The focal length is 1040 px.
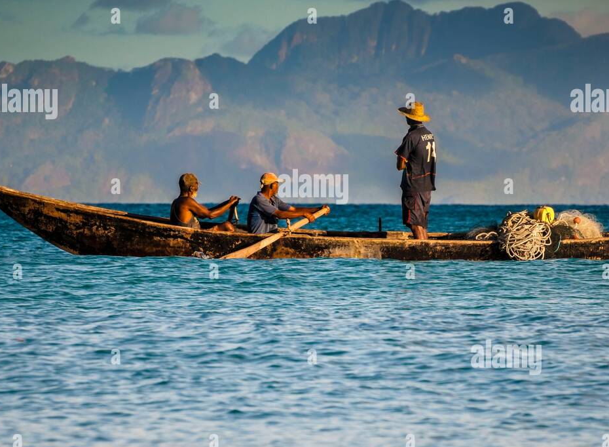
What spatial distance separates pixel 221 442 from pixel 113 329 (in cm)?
550

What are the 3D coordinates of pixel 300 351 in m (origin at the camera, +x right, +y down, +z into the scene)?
(-0.04, 1.46, 11.84)

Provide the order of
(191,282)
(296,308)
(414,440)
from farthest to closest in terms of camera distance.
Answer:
(191,282) > (296,308) > (414,440)

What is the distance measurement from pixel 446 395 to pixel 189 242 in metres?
10.4

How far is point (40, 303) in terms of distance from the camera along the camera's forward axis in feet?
52.6

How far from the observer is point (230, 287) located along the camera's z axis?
1763 centimetres

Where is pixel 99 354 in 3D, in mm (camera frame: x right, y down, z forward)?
(-2310, 1475, 11715)

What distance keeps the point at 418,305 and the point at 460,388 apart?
5.64 meters

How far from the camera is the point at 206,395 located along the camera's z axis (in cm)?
974

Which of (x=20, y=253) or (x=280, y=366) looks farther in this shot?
(x=20, y=253)

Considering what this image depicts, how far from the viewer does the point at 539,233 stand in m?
19.8

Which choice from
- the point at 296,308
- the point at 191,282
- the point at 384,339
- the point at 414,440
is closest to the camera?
the point at 414,440

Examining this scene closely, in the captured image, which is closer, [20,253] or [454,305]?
[454,305]

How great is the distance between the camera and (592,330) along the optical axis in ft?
44.1

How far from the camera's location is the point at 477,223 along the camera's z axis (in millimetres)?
67536

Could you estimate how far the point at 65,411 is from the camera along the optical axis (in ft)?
30.0

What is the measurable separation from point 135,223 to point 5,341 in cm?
721

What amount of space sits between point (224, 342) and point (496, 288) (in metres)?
7.06

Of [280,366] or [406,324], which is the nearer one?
[280,366]

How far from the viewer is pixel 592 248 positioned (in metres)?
20.2

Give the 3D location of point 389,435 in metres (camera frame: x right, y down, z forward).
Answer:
(0.69, 1.73, 8.46)

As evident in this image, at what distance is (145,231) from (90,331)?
627 cm

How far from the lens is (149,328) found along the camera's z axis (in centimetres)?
1349
